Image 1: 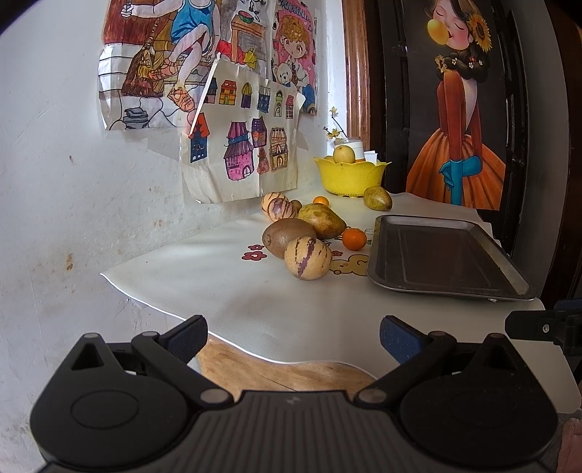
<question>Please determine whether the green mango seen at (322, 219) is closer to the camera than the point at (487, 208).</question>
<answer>Yes.</answer>
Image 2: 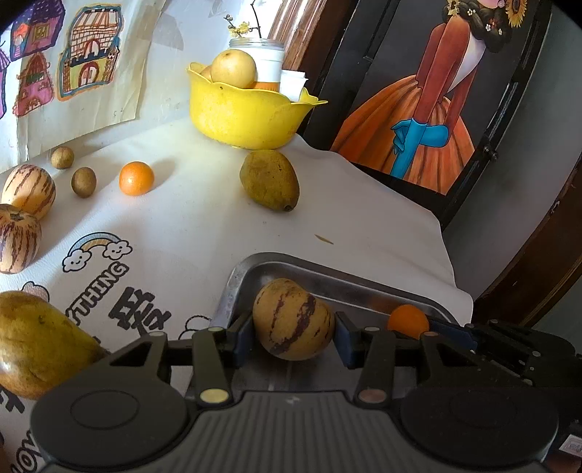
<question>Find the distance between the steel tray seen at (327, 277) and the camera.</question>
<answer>8.1 inches.</answer>
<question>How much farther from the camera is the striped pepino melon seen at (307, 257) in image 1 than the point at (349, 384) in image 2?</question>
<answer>3.9 inches.</answer>
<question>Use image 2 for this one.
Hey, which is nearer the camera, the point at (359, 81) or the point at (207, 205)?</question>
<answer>The point at (207, 205).</answer>
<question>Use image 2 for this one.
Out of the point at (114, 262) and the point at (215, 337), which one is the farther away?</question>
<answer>The point at (114, 262).</answer>
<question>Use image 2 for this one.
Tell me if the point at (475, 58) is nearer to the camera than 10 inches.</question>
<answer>No.</answer>
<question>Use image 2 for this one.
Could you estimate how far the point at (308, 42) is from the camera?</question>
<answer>14.4 inches.</answer>
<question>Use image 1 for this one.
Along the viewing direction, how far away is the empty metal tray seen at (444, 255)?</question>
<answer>13.2 inches.</answer>
